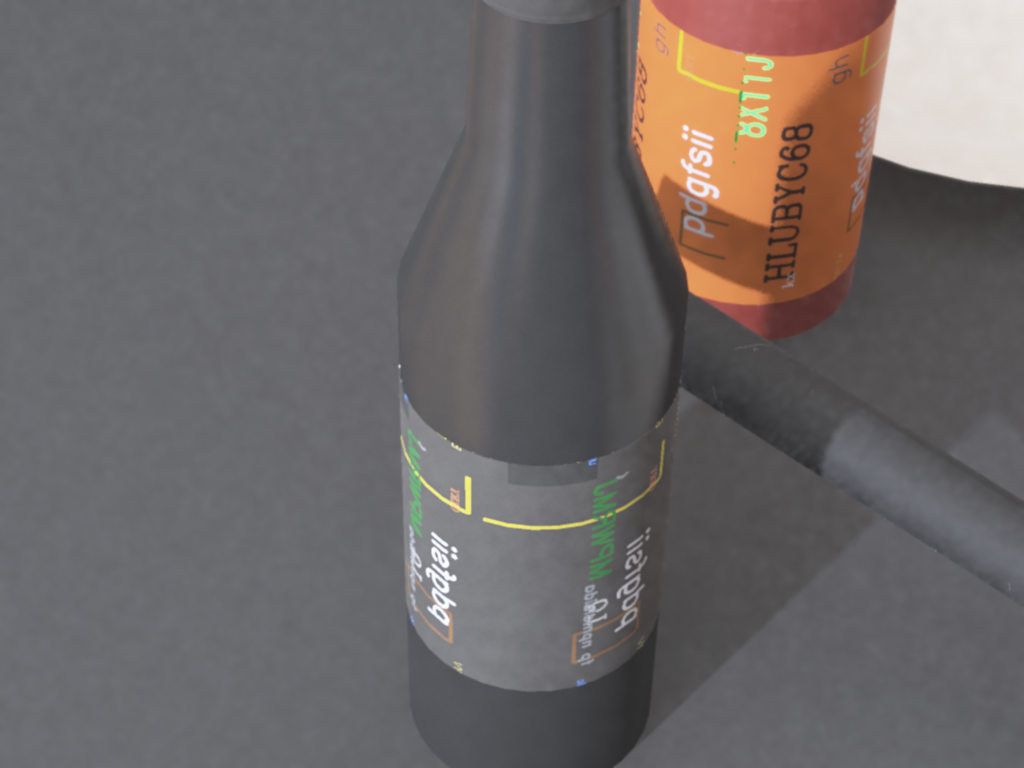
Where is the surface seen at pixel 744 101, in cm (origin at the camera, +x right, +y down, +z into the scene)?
(6.1, -7.4, 59.8)

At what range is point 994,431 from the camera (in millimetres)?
635

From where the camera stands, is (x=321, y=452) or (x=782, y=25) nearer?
(x=782, y=25)

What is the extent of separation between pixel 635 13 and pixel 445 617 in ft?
1.038

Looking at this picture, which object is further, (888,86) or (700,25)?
(888,86)

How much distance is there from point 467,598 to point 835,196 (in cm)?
18.8

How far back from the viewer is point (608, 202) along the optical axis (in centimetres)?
43.8

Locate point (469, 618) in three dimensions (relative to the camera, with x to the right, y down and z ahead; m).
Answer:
(-0.009, 0.052, 0.507)

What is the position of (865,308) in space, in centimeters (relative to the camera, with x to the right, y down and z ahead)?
(10.3, -2.2, 66.9)

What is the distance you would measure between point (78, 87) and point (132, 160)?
0.138 ft

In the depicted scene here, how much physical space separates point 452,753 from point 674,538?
9.4cm

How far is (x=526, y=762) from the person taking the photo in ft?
1.769

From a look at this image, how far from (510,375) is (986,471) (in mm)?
218

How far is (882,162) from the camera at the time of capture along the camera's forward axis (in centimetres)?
71.6

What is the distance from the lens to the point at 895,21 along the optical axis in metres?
0.762

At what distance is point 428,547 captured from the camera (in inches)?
19.77

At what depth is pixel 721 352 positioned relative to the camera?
56.5 centimetres

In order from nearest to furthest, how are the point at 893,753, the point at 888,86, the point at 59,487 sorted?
the point at 893,753
the point at 59,487
the point at 888,86

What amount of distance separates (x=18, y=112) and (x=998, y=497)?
0.346m

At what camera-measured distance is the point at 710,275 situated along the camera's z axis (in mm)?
643

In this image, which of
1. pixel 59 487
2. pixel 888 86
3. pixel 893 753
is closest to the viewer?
pixel 893 753

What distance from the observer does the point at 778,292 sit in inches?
25.42
